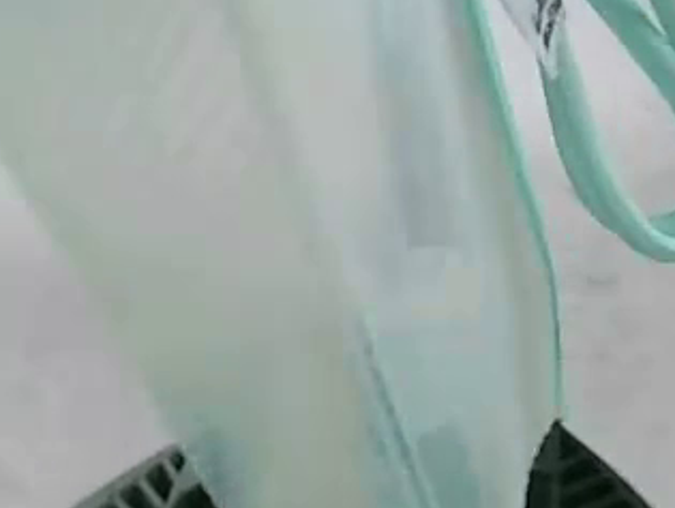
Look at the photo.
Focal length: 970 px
Which is the more distant of the point at (7, 339) and the point at (583, 485)?
[A] the point at (7, 339)
[B] the point at (583, 485)
A
Which is the more distant of the point at (22, 191) and the point at (52, 438)?
[A] the point at (22, 191)
[B] the point at (52, 438)
A
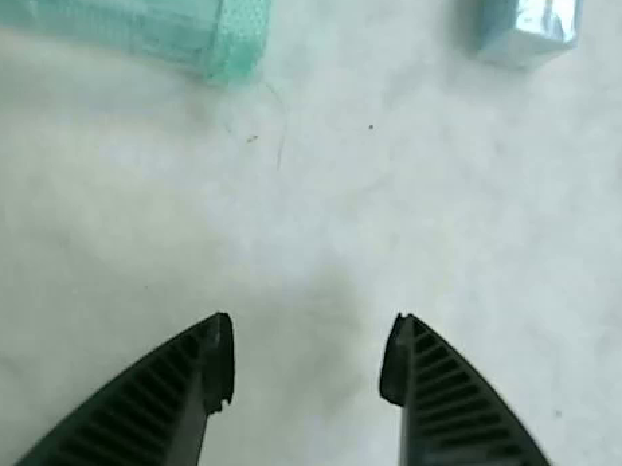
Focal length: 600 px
Which is the more distant of the point at (35, 363) and the point at (617, 38)?
[A] the point at (35, 363)
[B] the point at (617, 38)
B
Which is the more distant of the point at (186, 383) and the point at (388, 137)?
[A] the point at (388, 137)
[B] the point at (186, 383)
A
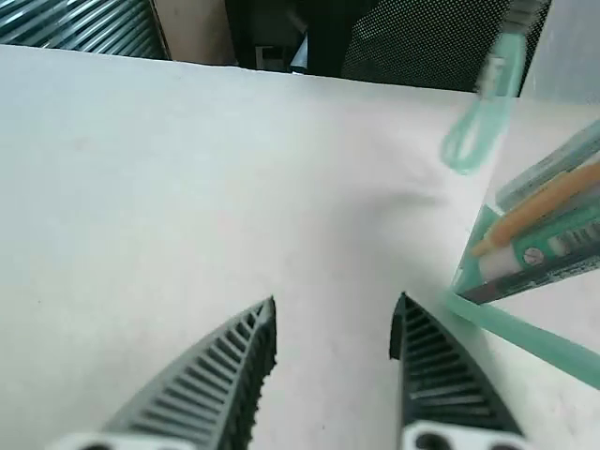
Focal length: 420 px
Which is the more distant of the point at (205, 142) and the point at (214, 271)?
[A] the point at (205, 142)
[B] the point at (214, 271)
A
Which is the more distant of the point at (294, 338) and the point at (228, 189)?
[A] the point at (228, 189)
[B] the point at (294, 338)
A
